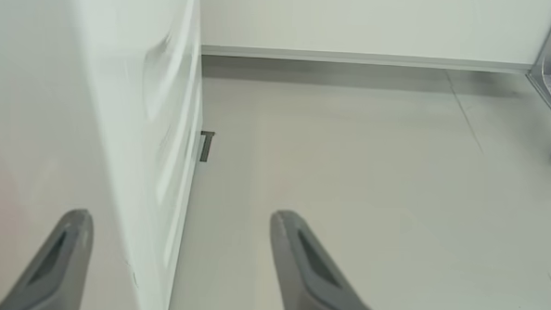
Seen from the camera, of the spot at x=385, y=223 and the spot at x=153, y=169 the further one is the spot at x=385, y=223.
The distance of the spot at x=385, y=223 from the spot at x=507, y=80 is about 48.6 cm.
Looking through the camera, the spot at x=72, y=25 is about 19.1 cm away.
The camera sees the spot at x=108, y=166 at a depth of 24.6 cm.
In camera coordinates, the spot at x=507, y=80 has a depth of 97.3 cm.
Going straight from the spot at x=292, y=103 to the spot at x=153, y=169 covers 51.1 cm.
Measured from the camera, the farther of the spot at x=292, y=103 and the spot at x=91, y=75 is the spot at x=292, y=103.
